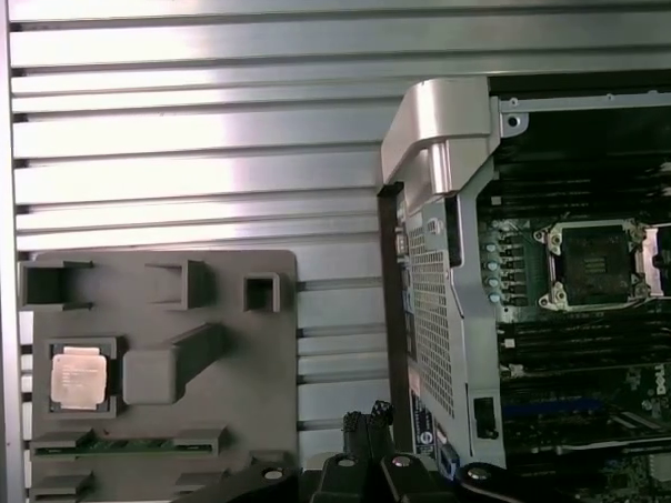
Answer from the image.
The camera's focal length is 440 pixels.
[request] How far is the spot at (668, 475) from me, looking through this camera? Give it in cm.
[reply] It's roughly 35.7 cm from the lens.
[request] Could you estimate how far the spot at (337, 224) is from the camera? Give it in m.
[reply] 0.383 m.
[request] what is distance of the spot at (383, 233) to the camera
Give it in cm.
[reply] Its depth is about 36.6 cm.
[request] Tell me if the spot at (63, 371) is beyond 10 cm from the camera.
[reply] Yep
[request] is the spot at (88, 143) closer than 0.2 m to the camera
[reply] Nope
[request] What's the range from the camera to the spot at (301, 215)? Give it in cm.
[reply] 38.3 cm.
